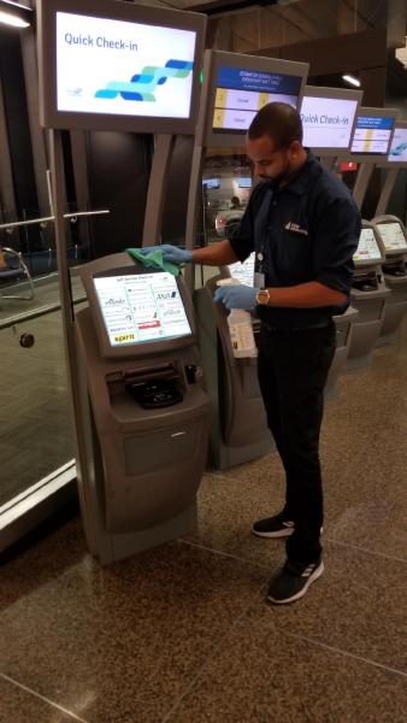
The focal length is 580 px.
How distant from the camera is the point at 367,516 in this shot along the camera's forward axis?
266 cm

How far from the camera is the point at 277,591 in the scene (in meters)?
2.14

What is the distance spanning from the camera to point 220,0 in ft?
22.4

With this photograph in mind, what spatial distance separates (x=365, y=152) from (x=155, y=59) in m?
2.91

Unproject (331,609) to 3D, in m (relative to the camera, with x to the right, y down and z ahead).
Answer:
(0.47, 0.90, 2.10)

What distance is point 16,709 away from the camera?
174 centimetres

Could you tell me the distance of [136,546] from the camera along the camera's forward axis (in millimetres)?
2418

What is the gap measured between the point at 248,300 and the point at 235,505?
108 centimetres

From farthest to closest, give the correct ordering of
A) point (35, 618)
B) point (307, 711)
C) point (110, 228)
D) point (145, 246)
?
1. point (110, 228)
2. point (145, 246)
3. point (35, 618)
4. point (307, 711)

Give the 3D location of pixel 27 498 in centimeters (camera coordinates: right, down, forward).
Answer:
(-79, 61, 260)

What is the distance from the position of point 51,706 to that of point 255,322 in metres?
1.94

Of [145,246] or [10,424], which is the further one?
[10,424]

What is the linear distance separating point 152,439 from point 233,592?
667 mm

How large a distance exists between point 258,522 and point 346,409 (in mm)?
1533

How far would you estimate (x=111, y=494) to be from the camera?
215cm

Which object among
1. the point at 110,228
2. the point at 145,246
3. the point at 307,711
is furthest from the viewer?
the point at 110,228

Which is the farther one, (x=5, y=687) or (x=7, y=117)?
(x=7, y=117)

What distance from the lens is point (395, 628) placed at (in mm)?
2006

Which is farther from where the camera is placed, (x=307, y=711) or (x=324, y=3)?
(x=324, y=3)

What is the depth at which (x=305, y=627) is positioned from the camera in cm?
202

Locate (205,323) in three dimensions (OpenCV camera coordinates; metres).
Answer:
(0.01, -0.20, 2.97)

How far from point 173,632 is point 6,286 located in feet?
12.6

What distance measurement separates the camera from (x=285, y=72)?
113 inches
